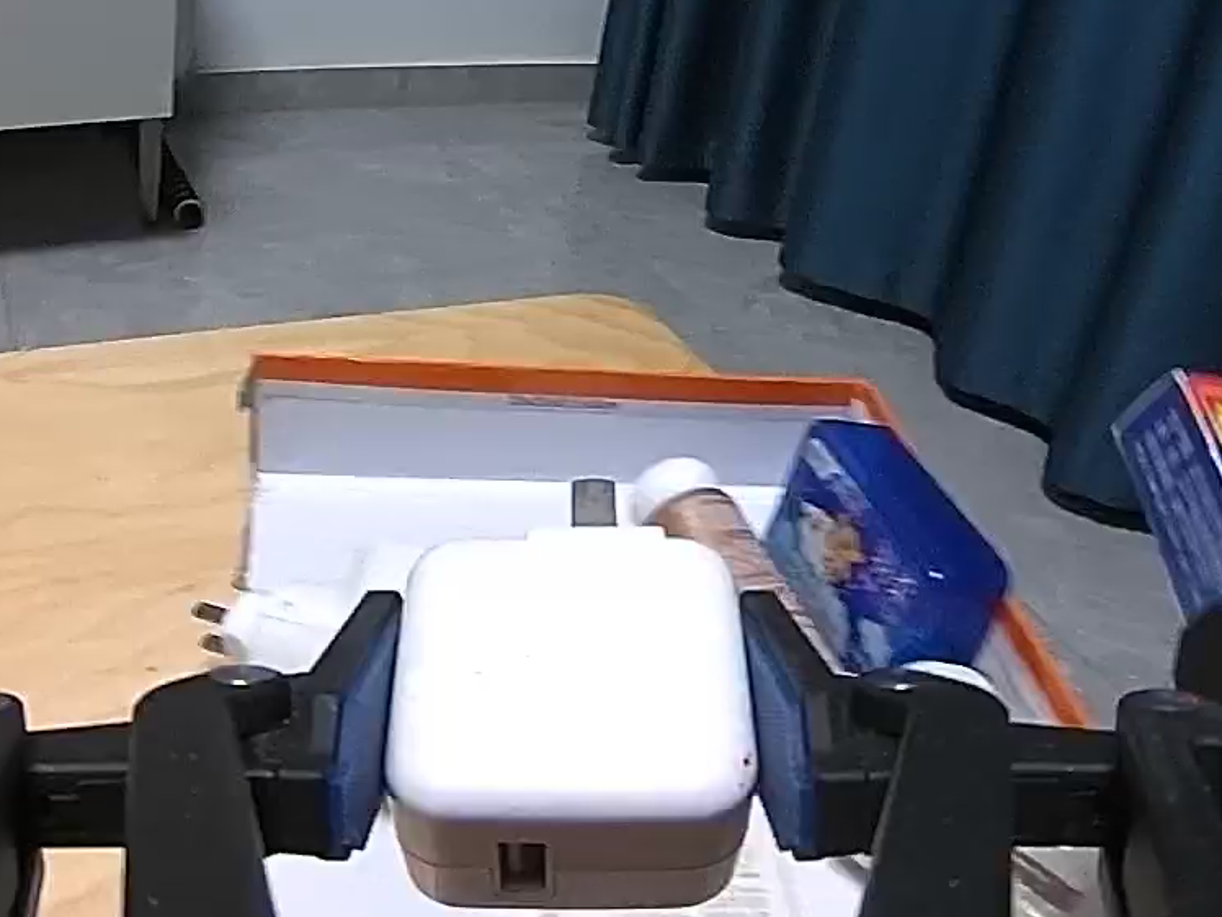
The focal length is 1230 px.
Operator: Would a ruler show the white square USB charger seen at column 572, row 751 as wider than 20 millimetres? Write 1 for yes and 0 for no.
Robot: 1
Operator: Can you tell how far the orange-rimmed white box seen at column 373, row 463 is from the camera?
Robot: ~437 millimetres
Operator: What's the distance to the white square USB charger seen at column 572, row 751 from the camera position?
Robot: ~119 millimetres
